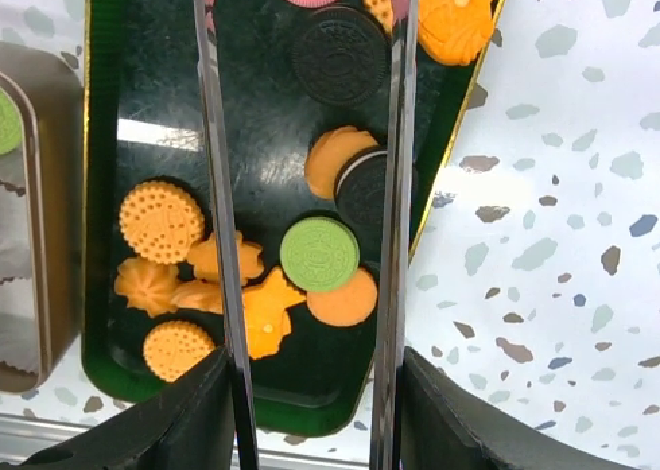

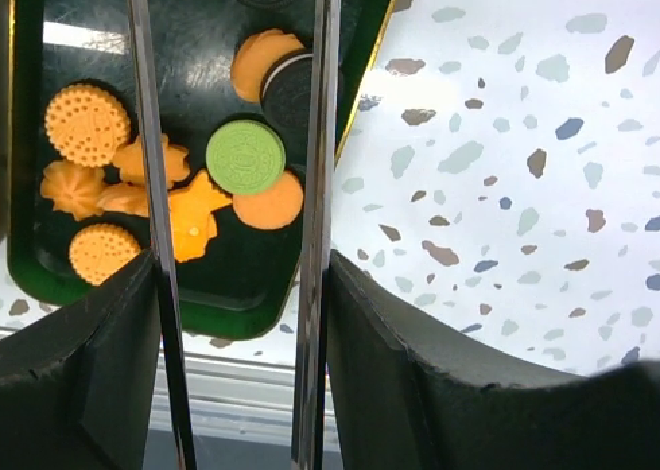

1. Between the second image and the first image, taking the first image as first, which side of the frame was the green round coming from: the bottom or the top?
the bottom
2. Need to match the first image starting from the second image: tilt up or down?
up
